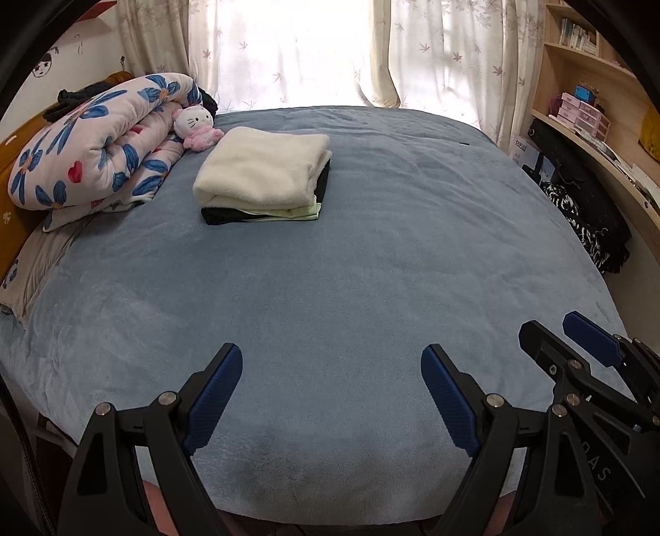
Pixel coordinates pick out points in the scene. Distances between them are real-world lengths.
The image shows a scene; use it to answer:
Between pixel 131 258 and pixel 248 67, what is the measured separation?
1.105 m

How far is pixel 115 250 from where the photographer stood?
1.436 ft

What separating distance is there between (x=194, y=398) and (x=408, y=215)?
496 mm

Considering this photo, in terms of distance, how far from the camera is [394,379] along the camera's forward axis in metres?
0.271

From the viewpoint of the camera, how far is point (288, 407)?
25.1cm

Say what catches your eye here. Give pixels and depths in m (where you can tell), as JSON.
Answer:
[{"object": "Hello Kitty plush", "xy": [197, 128], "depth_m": 0.683}, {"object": "blue bed cover", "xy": [350, 288], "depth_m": 0.359}, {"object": "rolled floral quilt", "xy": [94, 139]}]

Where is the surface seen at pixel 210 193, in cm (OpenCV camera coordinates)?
(-23.7, -17.4, 45.4)

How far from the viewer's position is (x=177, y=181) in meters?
0.616

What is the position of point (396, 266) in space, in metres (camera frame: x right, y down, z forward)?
(0.106, -0.020, 0.389)

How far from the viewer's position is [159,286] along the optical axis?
0.371 m

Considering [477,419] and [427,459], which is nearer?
[477,419]

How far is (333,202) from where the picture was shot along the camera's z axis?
0.511 metres

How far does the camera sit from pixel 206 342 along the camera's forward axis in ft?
0.999

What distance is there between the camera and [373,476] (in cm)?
20.2

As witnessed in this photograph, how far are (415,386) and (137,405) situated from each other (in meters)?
0.357

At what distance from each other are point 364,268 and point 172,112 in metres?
0.840

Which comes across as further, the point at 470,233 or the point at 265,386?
the point at 470,233

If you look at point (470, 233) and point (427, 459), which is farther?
point (470, 233)
